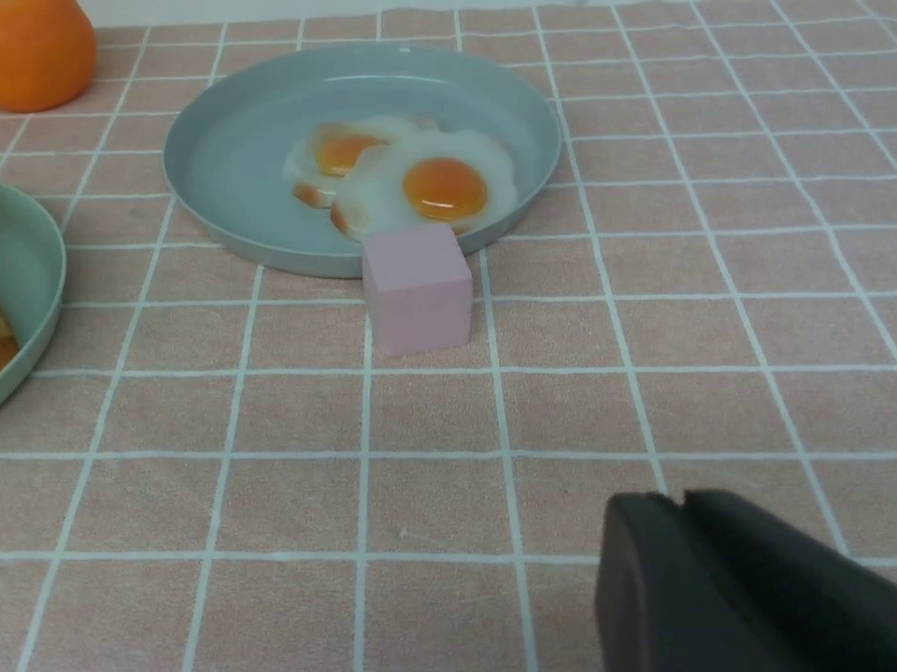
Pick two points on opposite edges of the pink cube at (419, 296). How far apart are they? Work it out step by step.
Physical size ≈ 4.7 cm
Endpoints: (409, 228), (428, 351)
Size in pixels = √((428 − 409)² + (351 − 228)²) = 124 px
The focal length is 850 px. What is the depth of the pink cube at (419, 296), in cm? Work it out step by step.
Distance from the camera = focal length × physical size ÷ size in pixels = 850 × 4.7 ÷ 124 = 32.2 cm
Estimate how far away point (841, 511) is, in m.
0.26
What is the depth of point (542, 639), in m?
0.24
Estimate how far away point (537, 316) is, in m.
0.33
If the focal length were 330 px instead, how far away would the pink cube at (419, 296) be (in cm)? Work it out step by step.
Distance from the camera = focal length × physical size ÷ size in pixels = 330 × 4.7 ÷ 124 = 12.5 cm
